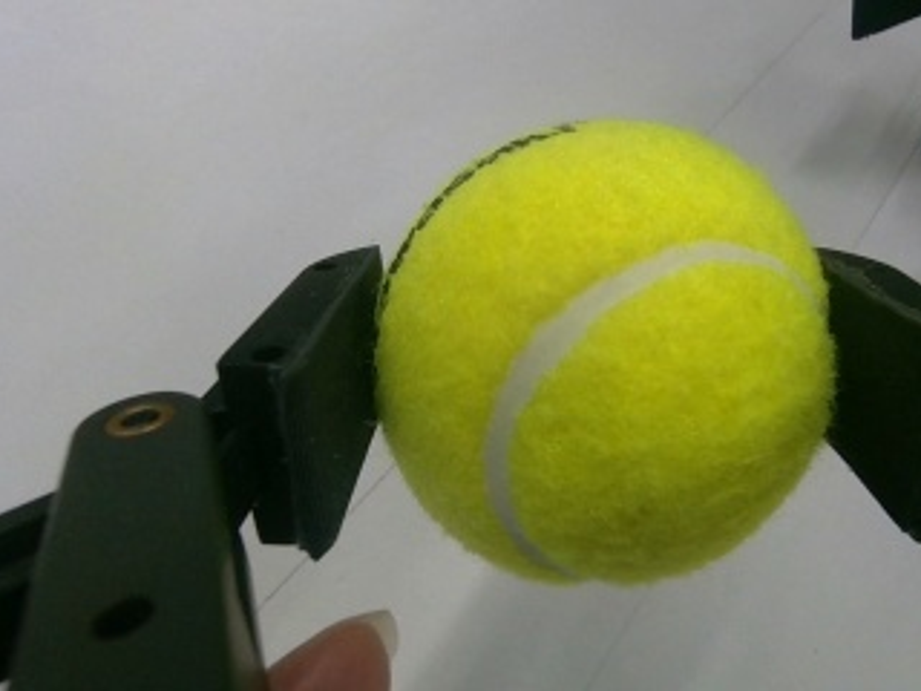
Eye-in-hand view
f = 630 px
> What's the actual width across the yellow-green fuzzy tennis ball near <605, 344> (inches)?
Looks like 2.5 in.
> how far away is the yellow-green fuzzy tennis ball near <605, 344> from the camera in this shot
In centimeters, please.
Depth: 7.4 cm.
